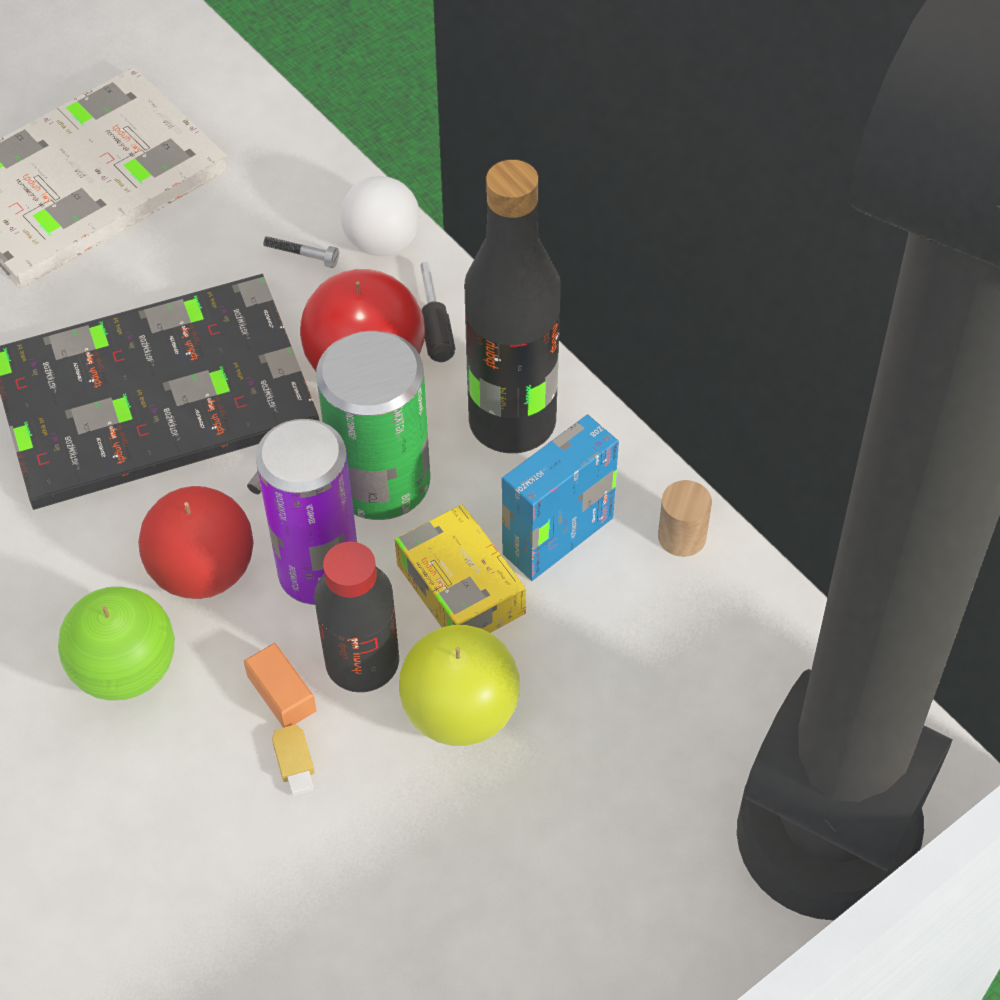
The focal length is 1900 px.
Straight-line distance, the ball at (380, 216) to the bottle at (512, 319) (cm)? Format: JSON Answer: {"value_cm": 21.3}
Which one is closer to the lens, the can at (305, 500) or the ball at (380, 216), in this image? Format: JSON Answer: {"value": "can"}
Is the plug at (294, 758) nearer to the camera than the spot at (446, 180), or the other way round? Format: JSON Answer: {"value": "plug at (294, 758)"}
